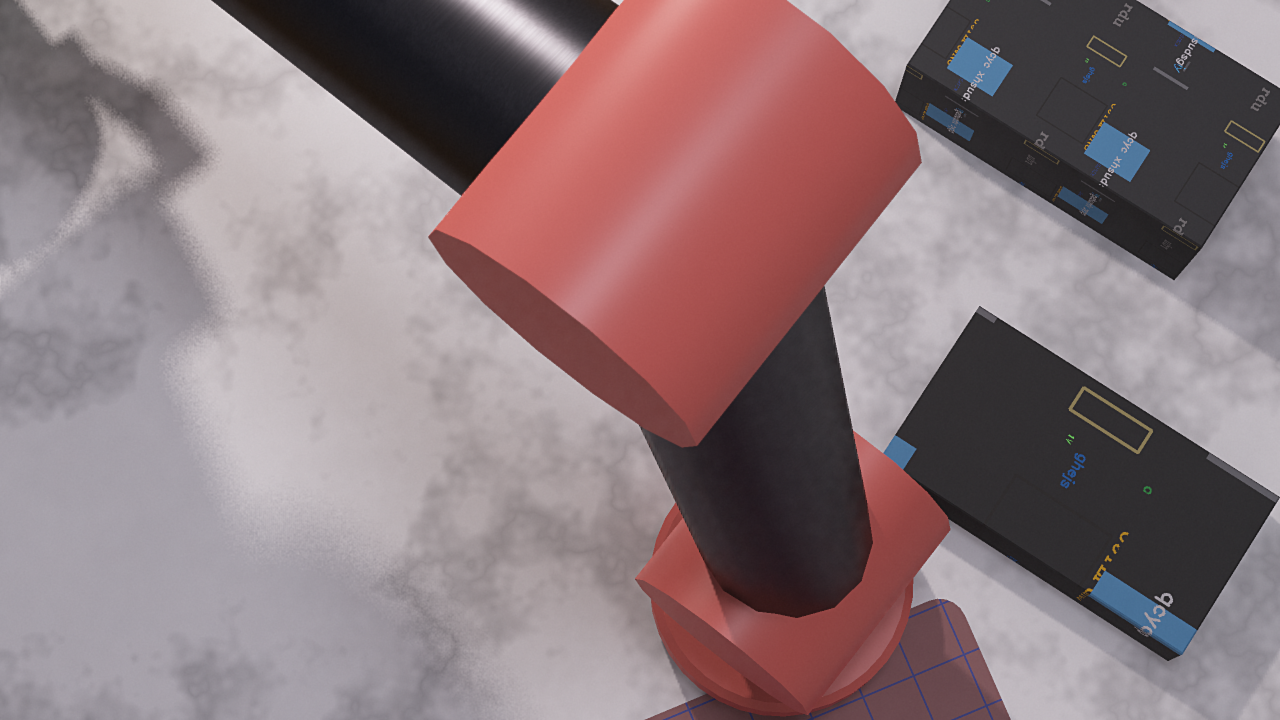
> What's the range from the camera to the box at pixel column 1079, row 484? No need to be exact.
Around 4 ft
> Give the depth of the surface at column 393, row 663 relative to the camera. No need to be exact.
Around 4 ft
> For this image, determine the depth of the surface at column 901, row 501. No need to be exact.
Around 4 ft
> Which sits further from the lens, the surface at column 665, row 455 or the surface at column 884, row 462?
The surface at column 884, row 462
